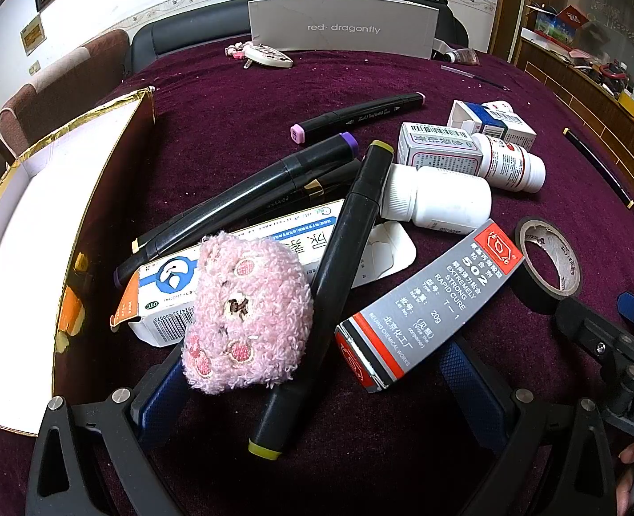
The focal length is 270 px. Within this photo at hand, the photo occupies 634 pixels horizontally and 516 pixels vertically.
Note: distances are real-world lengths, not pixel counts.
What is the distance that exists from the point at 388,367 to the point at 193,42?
1582 millimetres

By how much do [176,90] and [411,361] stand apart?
0.404m

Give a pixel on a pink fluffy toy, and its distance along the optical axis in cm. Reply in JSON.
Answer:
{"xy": [247, 314], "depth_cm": 8.0}

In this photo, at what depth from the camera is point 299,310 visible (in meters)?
0.082

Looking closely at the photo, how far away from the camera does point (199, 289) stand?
87 mm

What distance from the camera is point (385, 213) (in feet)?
0.440

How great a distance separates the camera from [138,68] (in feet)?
3.222

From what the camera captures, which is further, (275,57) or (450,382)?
(275,57)

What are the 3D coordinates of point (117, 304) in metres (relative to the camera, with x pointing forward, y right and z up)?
(0.122, -0.113, -0.026)

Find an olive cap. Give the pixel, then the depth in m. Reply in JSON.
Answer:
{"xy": [331, 287], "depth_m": 0.099}

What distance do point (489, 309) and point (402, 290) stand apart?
6.4 centimetres

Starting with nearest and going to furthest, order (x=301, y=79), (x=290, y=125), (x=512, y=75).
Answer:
(x=290, y=125)
(x=301, y=79)
(x=512, y=75)

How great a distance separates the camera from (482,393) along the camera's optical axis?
6.8cm

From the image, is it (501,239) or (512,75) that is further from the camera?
(512,75)

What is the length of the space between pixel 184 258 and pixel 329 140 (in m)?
0.088

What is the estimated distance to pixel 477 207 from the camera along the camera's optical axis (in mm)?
119

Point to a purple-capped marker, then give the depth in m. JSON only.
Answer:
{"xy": [247, 198], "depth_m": 0.120}

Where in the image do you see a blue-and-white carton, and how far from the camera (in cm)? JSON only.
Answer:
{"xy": [313, 241], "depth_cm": 11.3}

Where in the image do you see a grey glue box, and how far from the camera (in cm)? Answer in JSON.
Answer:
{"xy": [430, 306], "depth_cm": 9.1}

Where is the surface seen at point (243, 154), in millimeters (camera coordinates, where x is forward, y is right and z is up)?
(187, -54, 76)

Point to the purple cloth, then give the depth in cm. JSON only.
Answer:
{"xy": [239, 105], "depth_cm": 23.7}

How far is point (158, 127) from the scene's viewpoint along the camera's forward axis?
9.00 inches

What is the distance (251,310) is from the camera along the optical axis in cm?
8.0
